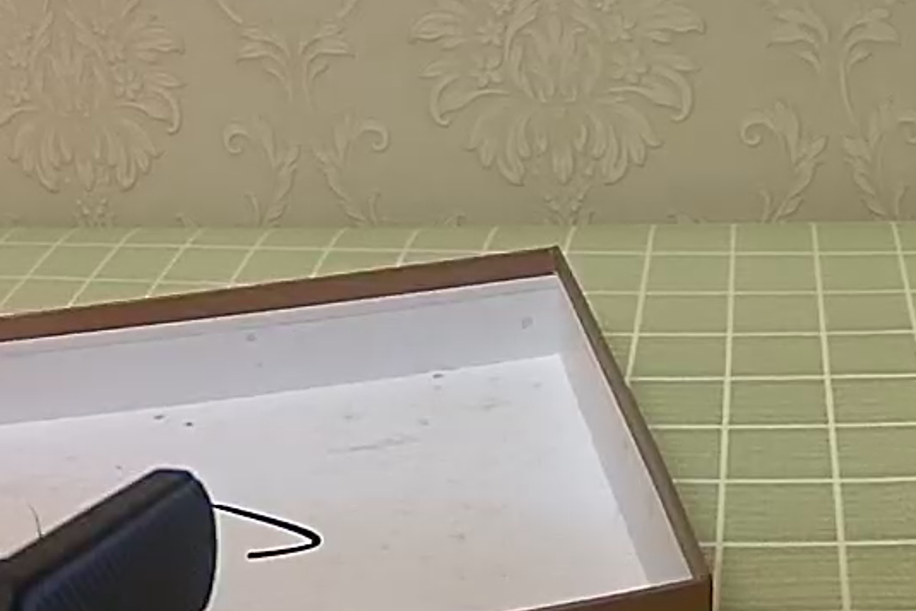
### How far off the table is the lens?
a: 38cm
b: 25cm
b: 25cm

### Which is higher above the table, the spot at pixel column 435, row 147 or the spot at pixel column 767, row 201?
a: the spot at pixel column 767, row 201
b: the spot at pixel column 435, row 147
b: the spot at pixel column 435, row 147

